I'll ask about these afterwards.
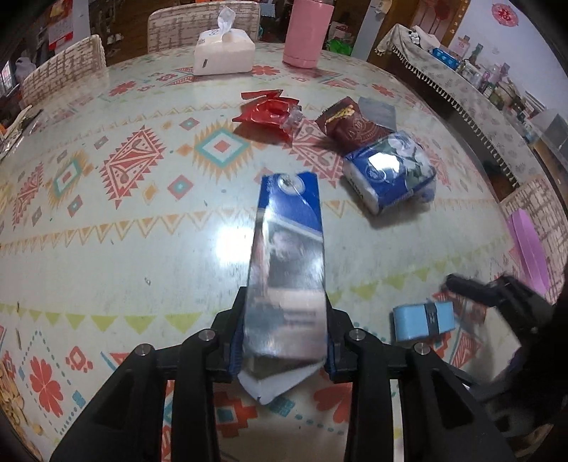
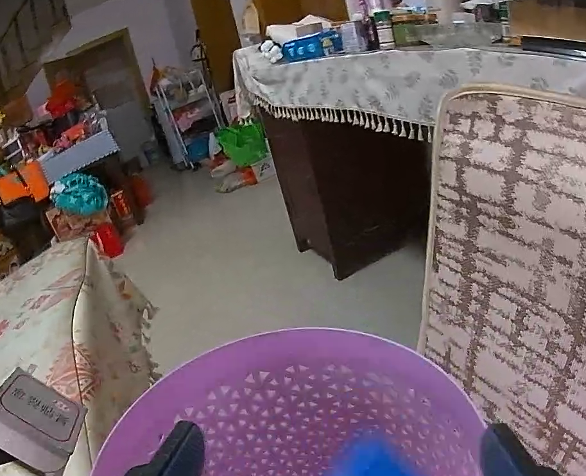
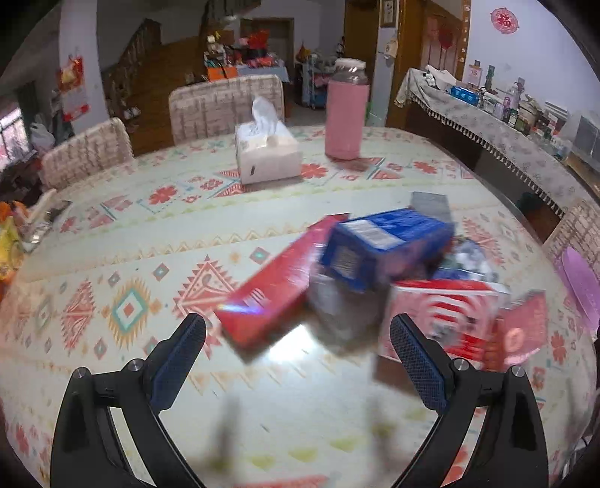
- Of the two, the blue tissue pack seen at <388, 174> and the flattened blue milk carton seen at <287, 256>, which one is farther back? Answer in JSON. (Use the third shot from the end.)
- {"answer": "blue tissue pack"}
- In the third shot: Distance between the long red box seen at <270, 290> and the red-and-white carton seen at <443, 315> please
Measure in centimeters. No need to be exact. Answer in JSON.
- {"answer_cm": 13}
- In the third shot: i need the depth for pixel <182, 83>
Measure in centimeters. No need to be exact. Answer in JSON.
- {"answer_cm": 238}
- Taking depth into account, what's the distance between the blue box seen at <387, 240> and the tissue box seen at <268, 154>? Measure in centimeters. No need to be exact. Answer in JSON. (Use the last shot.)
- {"answer_cm": 23}
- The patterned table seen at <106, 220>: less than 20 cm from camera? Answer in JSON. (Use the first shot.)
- {"answer": true}
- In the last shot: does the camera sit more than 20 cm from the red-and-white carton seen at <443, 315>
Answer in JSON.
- {"answer": false}
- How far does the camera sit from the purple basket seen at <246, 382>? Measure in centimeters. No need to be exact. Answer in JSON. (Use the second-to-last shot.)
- {"answer_cm": 25}
